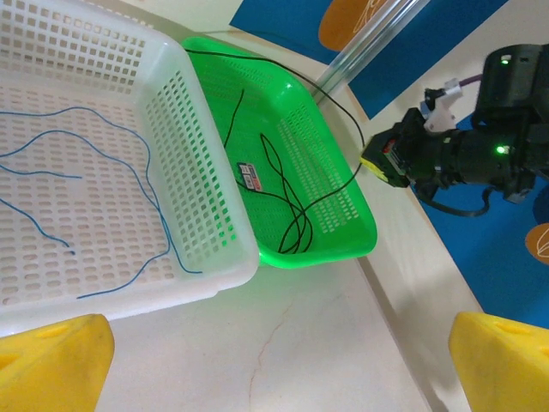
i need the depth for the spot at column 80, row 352 0.081 m
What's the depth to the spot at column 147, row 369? 0.322 m
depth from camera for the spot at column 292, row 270 0.507 m
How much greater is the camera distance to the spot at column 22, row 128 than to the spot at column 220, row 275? 0.058 m
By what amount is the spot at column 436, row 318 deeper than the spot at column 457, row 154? 0.263 m
